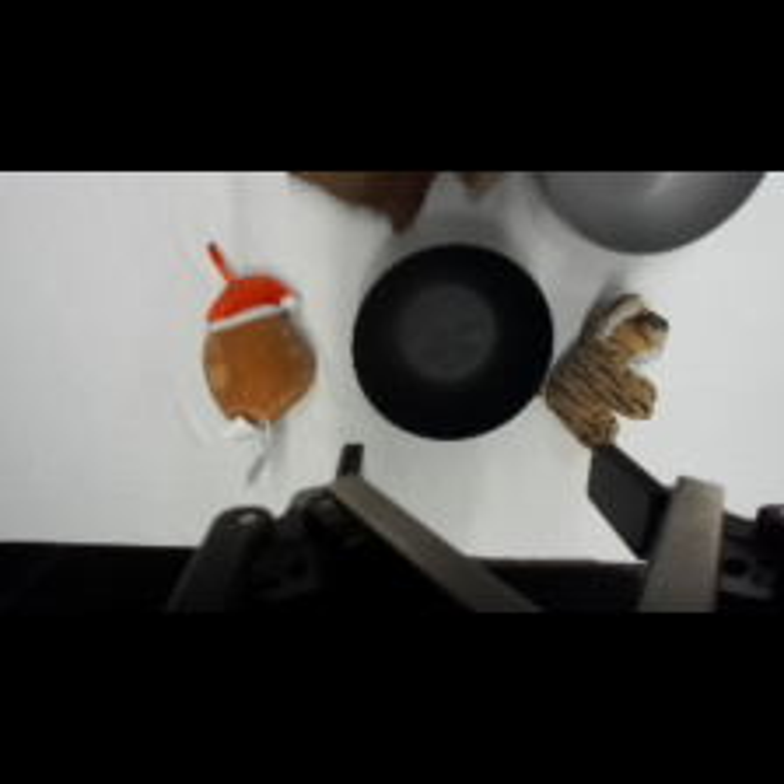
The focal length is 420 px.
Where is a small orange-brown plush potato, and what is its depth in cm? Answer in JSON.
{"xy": [257, 365], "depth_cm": 36.3}
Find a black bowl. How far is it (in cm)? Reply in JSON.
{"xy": [453, 341], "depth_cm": 42.6}
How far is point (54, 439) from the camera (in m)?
0.480
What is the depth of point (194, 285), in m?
0.417
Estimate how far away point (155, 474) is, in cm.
49.3
